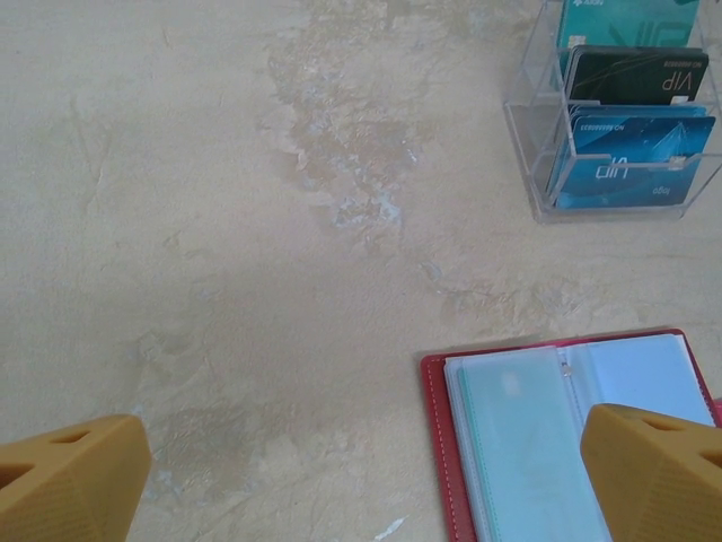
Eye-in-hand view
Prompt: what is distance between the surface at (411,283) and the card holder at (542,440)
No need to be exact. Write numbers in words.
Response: Ten centimetres.

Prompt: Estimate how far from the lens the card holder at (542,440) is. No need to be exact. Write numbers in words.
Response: Twenty-one centimetres.

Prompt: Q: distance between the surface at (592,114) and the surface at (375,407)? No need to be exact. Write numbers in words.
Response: Twenty centimetres.

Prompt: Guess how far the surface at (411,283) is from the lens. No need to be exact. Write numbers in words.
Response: Twenty-five centimetres.

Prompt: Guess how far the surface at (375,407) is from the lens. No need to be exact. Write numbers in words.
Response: Twenty-two centimetres.

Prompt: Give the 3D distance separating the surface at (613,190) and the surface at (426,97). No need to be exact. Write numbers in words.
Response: Thirteen centimetres.

